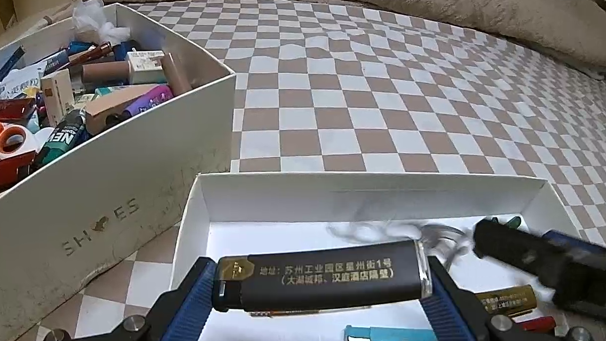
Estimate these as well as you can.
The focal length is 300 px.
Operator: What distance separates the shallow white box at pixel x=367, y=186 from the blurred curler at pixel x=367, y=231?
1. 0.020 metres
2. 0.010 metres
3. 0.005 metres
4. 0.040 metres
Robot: 4.
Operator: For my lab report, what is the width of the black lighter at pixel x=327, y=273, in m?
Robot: 0.022 metres
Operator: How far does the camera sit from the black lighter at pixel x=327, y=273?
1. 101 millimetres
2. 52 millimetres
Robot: 1.
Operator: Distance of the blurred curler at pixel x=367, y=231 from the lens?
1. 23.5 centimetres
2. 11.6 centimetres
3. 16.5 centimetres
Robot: 1.
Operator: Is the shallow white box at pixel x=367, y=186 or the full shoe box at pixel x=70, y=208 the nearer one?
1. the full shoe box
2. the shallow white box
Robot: 1.
